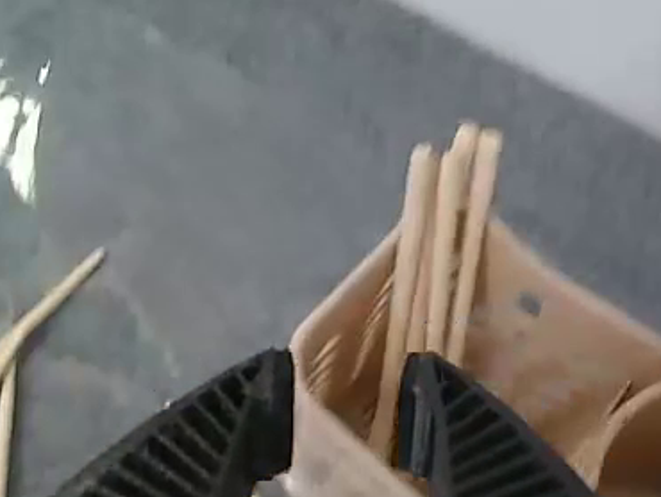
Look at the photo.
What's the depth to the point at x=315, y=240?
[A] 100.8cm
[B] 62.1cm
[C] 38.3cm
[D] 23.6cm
[C] 38.3cm

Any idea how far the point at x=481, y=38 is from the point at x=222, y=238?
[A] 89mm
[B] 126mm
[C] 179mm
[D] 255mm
[C] 179mm

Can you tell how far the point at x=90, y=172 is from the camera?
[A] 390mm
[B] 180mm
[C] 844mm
[A] 390mm

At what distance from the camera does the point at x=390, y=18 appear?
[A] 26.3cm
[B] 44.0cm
[B] 44.0cm

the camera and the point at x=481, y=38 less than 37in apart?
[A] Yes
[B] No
[A] Yes

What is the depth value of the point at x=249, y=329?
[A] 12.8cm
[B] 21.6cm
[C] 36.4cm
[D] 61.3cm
[C] 36.4cm

